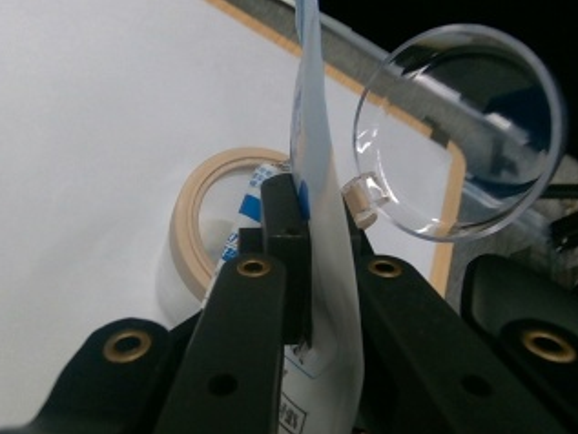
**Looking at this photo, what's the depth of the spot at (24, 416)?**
Maybe 7.3 in.

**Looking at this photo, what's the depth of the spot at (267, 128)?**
Maybe 12.4 in.

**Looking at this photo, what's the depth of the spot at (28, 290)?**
Maybe 8.1 in.

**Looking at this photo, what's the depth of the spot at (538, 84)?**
Maybe 5.1 in.

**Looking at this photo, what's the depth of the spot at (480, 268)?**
Maybe 15.8 in.

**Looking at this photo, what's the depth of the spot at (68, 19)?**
Maybe 11.3 in.

